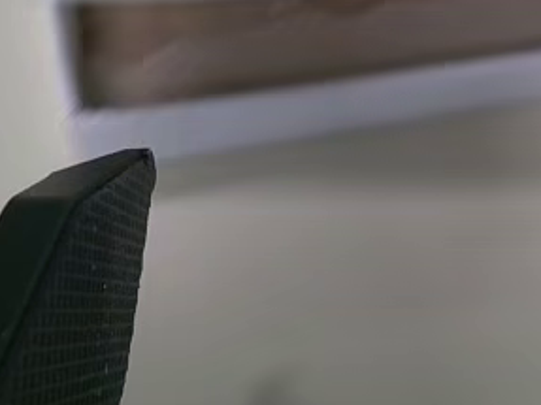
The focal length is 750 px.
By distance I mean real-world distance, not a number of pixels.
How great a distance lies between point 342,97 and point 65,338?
4.27 inches

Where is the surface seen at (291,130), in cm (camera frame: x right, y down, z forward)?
(0.5, -1.6, 16.7)

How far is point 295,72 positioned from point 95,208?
10.3cm

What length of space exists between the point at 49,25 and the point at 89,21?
0.034ft

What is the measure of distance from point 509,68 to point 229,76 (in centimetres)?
6.8

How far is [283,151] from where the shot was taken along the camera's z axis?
0.166 metres

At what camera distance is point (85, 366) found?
0.250ft

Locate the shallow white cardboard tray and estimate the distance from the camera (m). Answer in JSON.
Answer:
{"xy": [381, 76], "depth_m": 0.177}

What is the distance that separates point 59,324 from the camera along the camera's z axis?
70 mm

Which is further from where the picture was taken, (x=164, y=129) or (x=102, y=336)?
(x=164, y=129)

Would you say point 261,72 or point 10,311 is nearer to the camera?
point 10,311

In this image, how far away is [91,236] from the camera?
0.078 m

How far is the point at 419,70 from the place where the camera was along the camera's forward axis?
6.70 inches

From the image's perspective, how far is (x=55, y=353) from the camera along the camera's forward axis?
0.069 m

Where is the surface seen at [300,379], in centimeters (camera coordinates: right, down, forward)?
(0.6, 3.2, 13.8)

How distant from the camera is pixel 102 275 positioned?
0.267ft

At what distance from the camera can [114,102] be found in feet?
0.542
